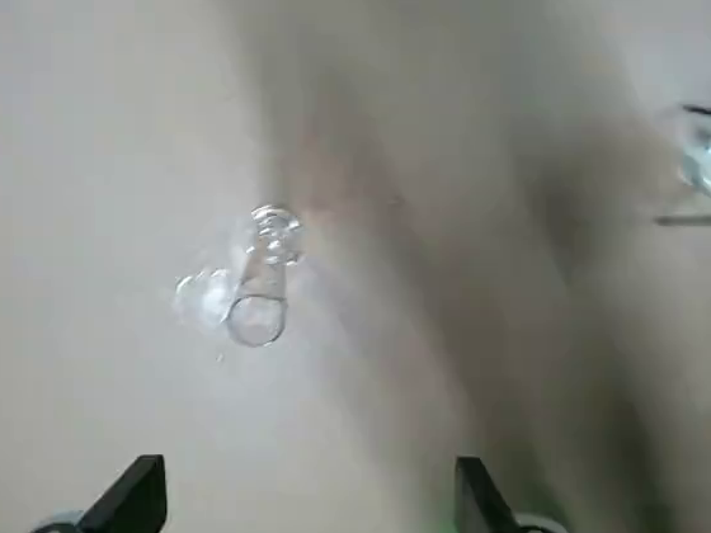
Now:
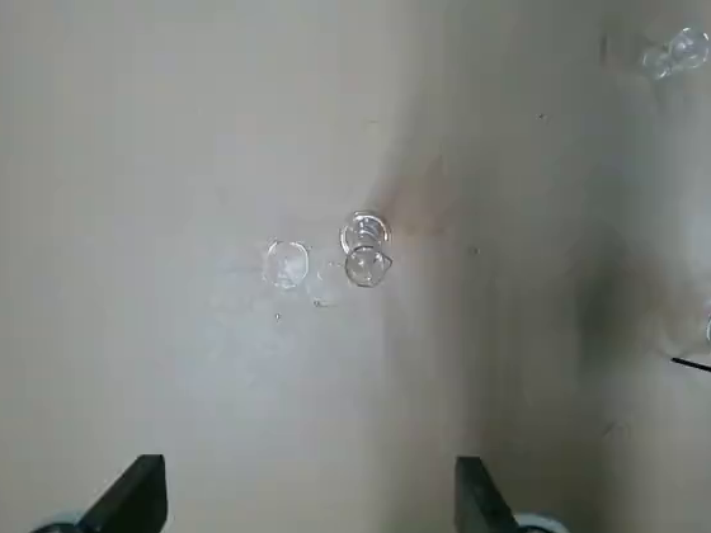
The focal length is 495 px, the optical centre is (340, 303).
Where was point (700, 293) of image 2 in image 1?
[661, 139]
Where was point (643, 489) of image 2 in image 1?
[672, 365]
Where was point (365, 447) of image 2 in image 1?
[373, 446]
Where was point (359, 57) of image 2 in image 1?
[170, 32]
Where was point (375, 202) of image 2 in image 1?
[267, 190]
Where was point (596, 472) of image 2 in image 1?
[619, 370]
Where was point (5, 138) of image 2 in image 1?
out of view
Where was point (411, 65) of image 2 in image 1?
[235, 15]
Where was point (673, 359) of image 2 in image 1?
[659, 222]
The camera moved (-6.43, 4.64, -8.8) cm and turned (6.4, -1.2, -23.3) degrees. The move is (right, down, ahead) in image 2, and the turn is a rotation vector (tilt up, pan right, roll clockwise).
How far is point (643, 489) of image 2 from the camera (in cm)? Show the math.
In image 1: (672, 365)
Lens distortion: small
Without the rotation = (672, 365) rotated by (-6.4, 1.2, 23.3) degrees = (633, 558)
Shift in y = 558 − 489 = 69 px
Pixels from centre = 558 − 303 = 255 px
Depth = (focal length × move down − pixels from centre × move ahead) ÷ shift = (495 × 4.64 − 255 × (-8.8)) ÷ 69 = (2296.8 − (-2244)) ÷ 69 = 4540.8 ÷ 69 = 65.8 cm
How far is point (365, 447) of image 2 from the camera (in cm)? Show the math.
In image 1: (373, 446)
Lens distortion: small
Without the rotation = (373, 446) rotated by (-6.4, 1.2, 23.3) degrees = (312, 510)
Shift in y = 510 − 447 = 63 px
Pixels from centre = 510 − 303 = 207 px
Depth = (focal length × move down − pixels from centre × move ahead) ÷ shift = (495 × 4.64 − 207 × (-8.8)) ÷ 63 = (2296.8 − (-1821.6)) ÷ 63 = 4118.4 ÷ 63 = 65.4 cm
